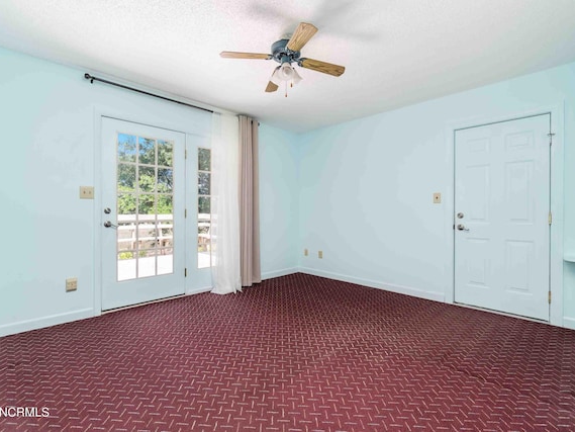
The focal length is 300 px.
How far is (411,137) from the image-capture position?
4.06 meters

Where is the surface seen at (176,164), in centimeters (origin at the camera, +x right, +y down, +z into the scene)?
(-141, -65, 377)

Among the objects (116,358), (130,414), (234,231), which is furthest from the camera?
(234,231)

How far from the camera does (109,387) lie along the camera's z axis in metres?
1.89

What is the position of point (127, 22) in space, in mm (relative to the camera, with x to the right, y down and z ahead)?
(-1212, -1462, 2253)

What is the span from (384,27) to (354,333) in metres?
2.58

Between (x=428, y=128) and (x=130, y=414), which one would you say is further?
(x=428, y=128)

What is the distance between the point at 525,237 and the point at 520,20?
2.07 metres

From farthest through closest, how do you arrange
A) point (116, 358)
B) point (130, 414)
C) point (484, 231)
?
point (484, 231)
point (116, 358)
point (130, 414)

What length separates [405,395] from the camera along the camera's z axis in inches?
73.8

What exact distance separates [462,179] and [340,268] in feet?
7.13

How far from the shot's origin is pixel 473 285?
3568mm

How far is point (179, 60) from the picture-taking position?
111 inches

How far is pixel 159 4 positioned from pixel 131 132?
1.67 m

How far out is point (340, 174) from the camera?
192 inches

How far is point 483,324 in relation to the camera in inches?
120

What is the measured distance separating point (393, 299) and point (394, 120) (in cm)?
243

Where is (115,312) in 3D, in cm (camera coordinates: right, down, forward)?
(-187, 104, 323)

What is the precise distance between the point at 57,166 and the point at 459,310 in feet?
14.9

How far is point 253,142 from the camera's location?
4538 mm

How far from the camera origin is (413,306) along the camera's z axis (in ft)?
11.9

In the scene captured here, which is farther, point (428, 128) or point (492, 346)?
point (428, 128)

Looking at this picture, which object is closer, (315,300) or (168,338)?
(168,338)
